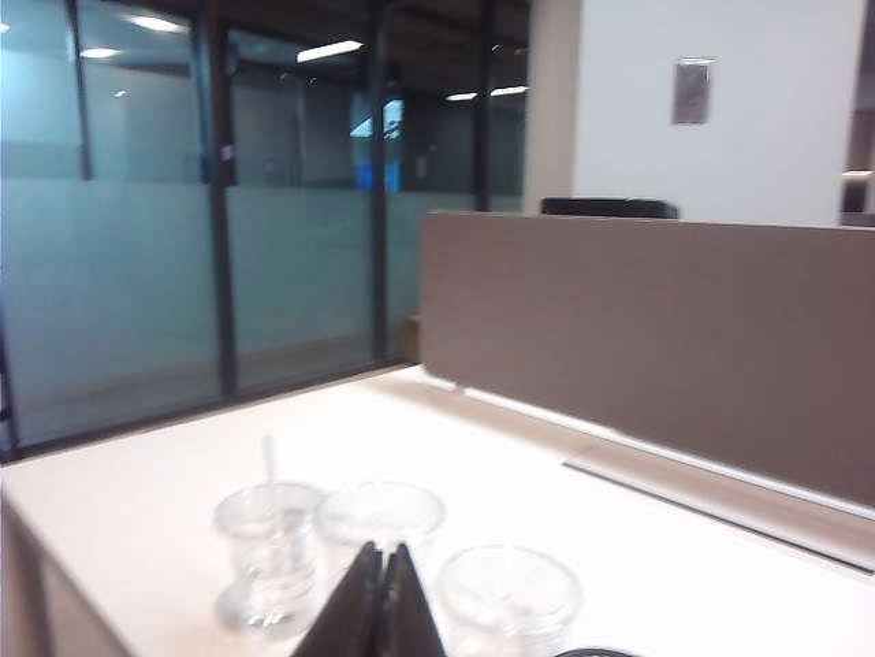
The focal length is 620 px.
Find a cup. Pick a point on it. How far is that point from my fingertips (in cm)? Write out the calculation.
Where the fingertips would meet: pixel (387, 569), depth ≈ 9.6 cm
Cup: pixel (509, 598), depth ≈ 38.5 cm
Forward = object depth - fingertip depth = 38.5 - 9.6 = 28.9 cm
Right of the fingertips ≈ 4.8 cm
Down from the fingertips ≈ 13.1 cm
Total distance = √(forward² + right² + down²) = √(28.9² + 4.8² + 13.1²) = 32.1 cm
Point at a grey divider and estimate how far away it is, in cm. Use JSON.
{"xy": [715, 341], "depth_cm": 83.0}
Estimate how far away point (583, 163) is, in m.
2.25
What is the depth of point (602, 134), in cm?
222.8
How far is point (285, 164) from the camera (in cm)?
328.9
